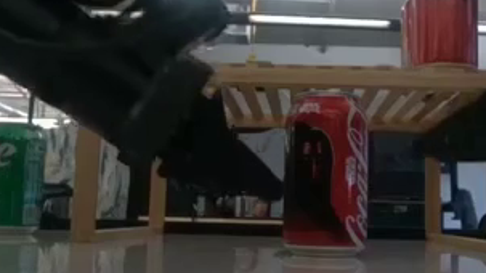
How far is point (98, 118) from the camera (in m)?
0.295
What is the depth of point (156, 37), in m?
0.296
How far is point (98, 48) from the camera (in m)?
0.289
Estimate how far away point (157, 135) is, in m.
0.234
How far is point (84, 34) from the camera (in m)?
0.288
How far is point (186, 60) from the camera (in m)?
0.236
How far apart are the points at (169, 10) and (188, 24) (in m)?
0.013
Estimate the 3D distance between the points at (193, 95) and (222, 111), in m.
0.057
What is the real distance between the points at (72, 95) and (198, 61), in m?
0.093
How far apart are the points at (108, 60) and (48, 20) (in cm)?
3.6
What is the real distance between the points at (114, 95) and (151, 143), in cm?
7.3
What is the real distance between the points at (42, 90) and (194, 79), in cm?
10.3
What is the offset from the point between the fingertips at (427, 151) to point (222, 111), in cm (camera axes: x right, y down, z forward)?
-13.4, -2.1, -7.5
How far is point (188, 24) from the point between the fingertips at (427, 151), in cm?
18.3
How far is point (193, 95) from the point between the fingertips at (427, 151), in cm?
19.3
